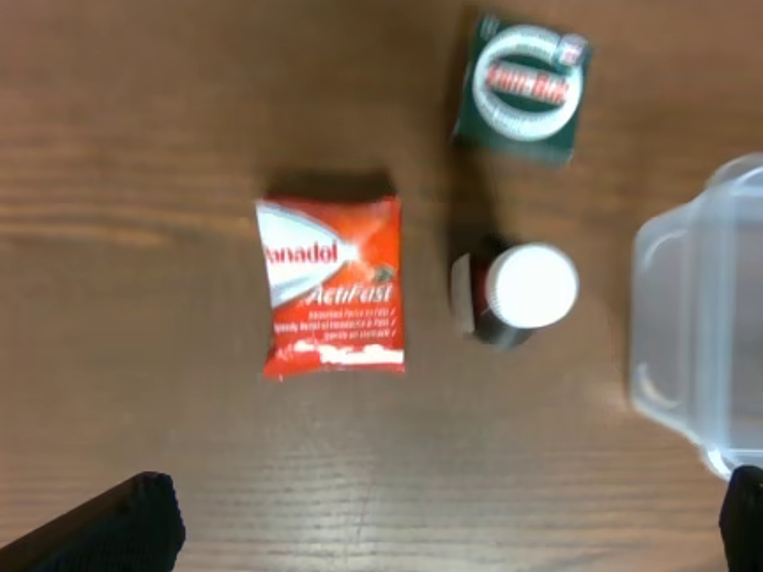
Moving the container located at (725,249) the least distance sideways to touch a side border, which border, right or left, would it touch?
right
If the goal is to get the dark bottle located at (513,279) farther from the photo's vertical midline, should I tap its right or left side?
left
